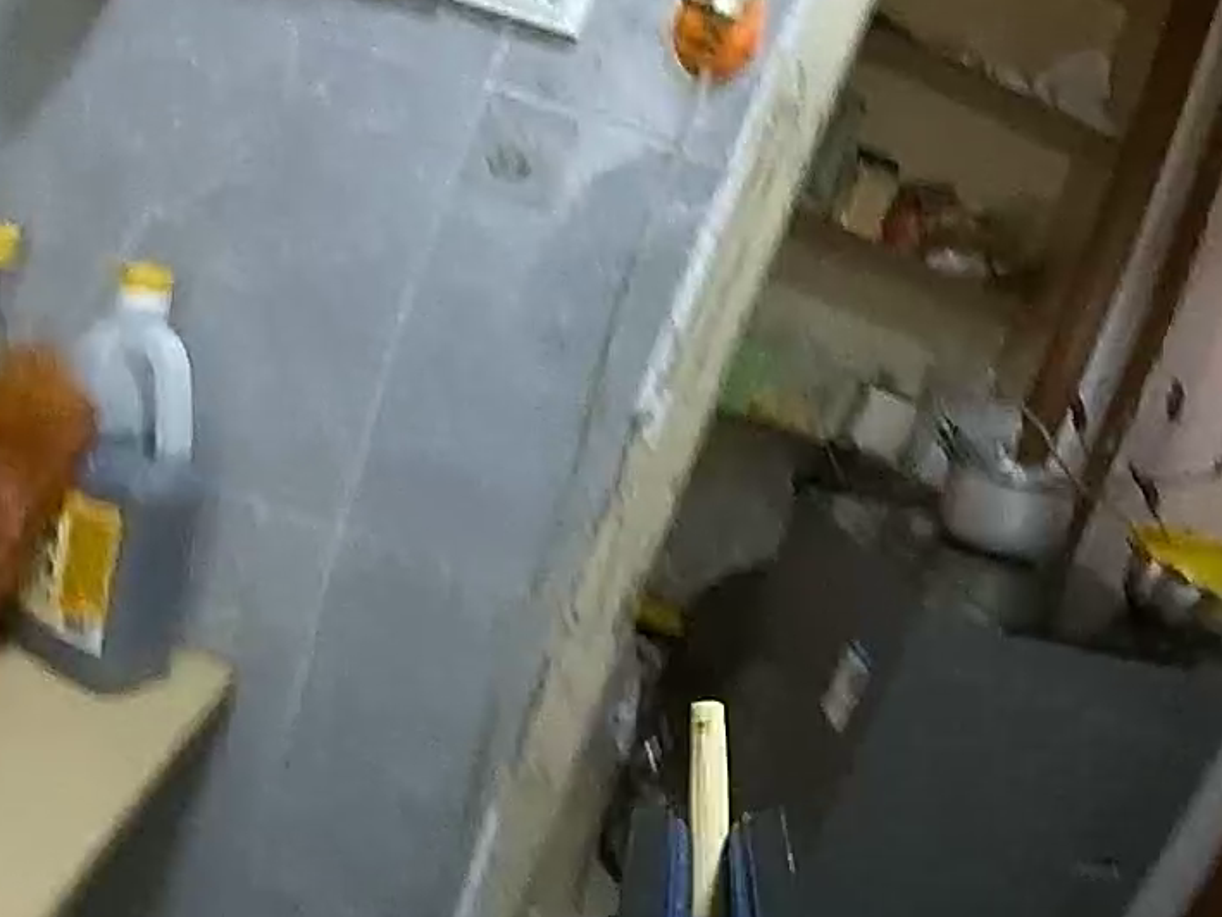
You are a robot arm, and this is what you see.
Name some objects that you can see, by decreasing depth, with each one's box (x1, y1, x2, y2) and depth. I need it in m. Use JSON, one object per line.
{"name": "silver metal pot", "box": [939, 448, 1075, 564], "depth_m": 1.425}
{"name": "clear plastic jug", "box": [17, 262, 203, 691], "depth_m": 0.559}

